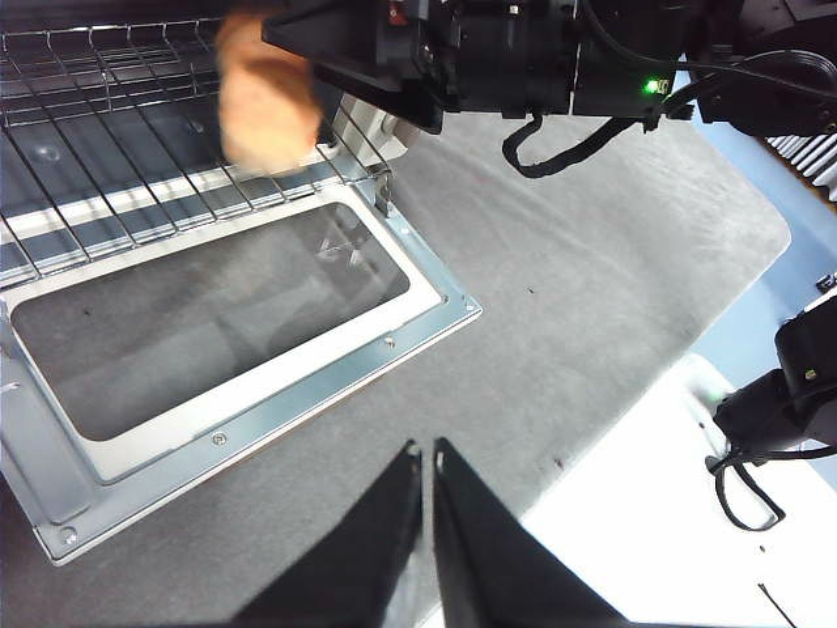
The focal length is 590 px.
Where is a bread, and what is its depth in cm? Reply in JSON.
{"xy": [268, 98], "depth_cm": 30.2}
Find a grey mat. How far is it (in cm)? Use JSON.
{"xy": [589, 301], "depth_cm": 56.4}
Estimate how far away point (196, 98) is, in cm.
44.4
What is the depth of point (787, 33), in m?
0.253
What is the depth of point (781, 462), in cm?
54.8
